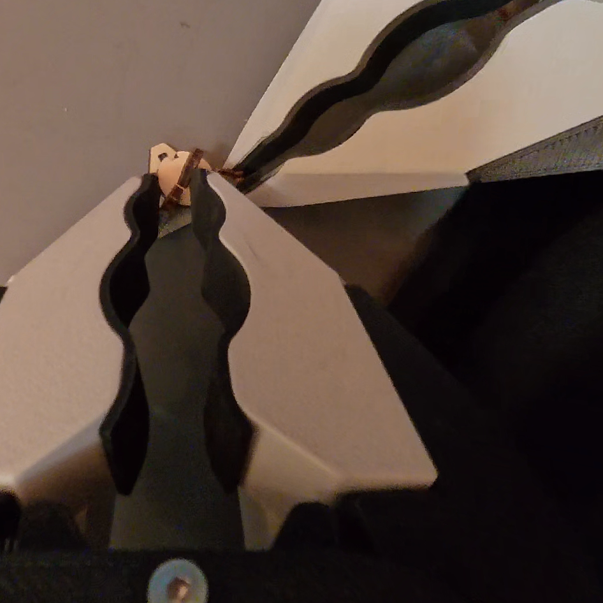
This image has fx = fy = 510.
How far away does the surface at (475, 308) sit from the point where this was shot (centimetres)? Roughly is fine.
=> Maybe 21 cm.
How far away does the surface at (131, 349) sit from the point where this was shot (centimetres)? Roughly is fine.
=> Maybe 8 cm.
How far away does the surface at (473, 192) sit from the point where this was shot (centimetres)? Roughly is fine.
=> Maybe 22 cm.
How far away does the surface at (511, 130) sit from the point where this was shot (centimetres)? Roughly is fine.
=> Maybe 12 cm.
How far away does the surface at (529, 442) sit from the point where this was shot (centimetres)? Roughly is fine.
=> Maybe 18 cm.
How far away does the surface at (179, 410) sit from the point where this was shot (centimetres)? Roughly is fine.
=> Maybe 15 cm.
